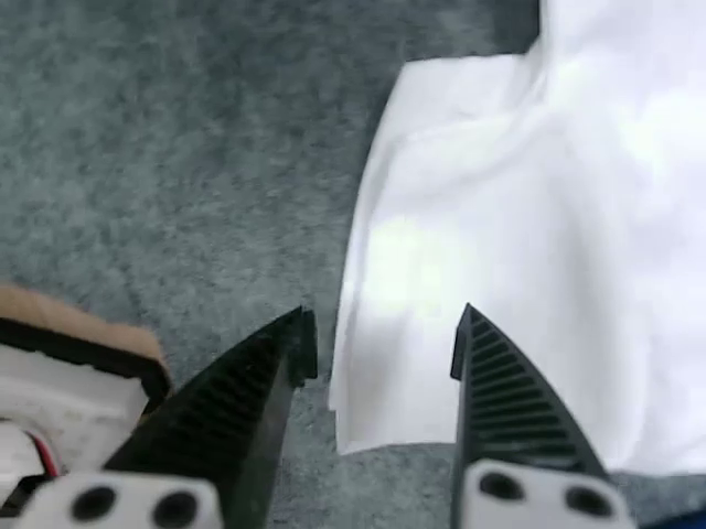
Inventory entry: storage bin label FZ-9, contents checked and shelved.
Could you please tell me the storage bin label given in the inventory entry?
The label is FZ-9.
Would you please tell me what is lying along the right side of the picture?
It looks like a piece of white cloth.
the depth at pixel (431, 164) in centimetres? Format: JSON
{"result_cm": 13.9}
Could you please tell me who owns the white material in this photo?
I'm sorry, but the photo can't tell me who owns it.
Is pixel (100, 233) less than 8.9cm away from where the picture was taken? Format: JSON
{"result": false}
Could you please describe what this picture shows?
A gripper with two dark, ridged fingers is positioned above a grey surface, with a piece of white fabric on the right and part of a white, black and tan object at the lower left.
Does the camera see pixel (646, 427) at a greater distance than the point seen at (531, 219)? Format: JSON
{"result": true}
